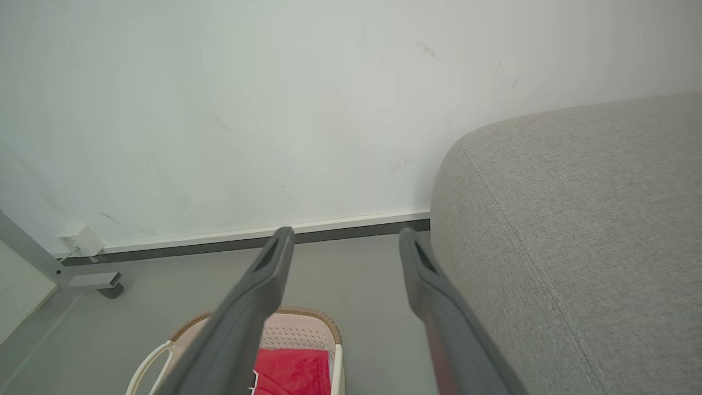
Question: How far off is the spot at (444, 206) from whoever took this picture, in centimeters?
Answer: 39.9

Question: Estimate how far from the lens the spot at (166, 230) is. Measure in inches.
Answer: 30.7

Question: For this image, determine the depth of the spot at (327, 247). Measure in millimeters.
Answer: 753

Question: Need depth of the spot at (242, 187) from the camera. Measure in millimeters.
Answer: 668

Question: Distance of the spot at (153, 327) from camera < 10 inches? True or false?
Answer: False

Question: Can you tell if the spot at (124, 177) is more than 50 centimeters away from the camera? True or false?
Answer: True

